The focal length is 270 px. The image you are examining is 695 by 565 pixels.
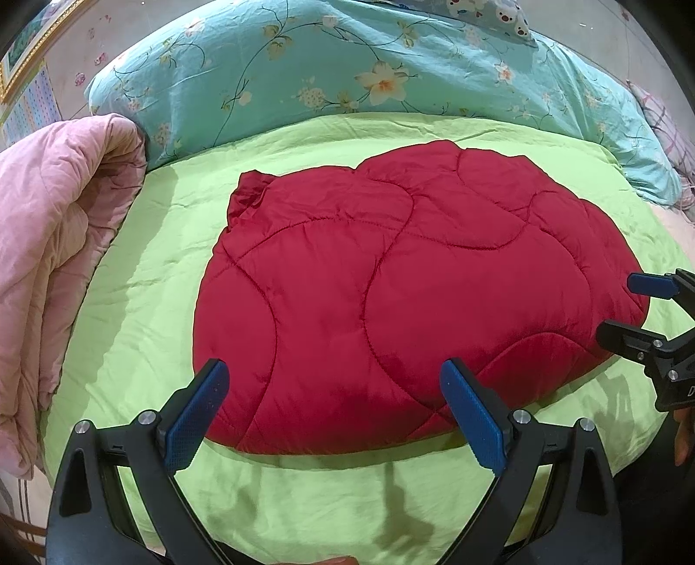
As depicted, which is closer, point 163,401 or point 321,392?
point 321,392

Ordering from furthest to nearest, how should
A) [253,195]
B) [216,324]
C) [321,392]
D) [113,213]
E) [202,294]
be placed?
[113,213] → [253,195] → [202,294] → [216,324] → [321,392]

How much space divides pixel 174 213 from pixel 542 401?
600 mm

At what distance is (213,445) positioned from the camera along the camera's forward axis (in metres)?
0.193

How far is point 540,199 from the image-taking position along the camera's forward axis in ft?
0.710

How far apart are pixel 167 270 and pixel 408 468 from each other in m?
0.390

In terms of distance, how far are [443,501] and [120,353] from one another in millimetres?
400

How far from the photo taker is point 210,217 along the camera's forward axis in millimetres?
398

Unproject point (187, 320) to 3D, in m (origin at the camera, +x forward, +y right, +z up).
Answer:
(0.284, -0.175, -0.043)

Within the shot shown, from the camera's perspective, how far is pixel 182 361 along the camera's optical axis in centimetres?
25.1

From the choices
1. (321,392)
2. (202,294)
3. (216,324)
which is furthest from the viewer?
(202,294)

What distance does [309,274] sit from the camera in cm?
19.6

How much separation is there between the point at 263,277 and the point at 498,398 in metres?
0.177

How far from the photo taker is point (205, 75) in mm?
370

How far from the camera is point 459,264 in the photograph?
177 millimetres

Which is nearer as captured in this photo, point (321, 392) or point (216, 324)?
point (321, 392)

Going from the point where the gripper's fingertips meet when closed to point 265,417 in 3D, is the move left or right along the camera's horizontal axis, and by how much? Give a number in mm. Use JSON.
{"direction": "left", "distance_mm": 45}

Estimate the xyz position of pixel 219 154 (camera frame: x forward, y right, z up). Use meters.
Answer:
(0.492, -0.248, 0.279)

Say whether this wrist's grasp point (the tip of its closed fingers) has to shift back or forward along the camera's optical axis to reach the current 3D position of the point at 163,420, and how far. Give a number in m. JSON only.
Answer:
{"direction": "back", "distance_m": 0.067}

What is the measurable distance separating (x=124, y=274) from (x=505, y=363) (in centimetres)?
51.5

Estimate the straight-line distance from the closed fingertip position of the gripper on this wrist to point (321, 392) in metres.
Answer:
0.040

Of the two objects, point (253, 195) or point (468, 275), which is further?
point (253, 195)

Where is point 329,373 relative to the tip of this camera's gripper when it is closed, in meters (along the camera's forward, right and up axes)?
(0.027, -0.003, -0.019)

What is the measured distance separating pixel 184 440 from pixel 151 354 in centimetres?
26.3

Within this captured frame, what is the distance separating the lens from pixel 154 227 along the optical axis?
41.2 cm

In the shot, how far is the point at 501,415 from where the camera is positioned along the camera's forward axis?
0.213ft

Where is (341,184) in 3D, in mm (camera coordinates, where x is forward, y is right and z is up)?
(271, 7, 106)
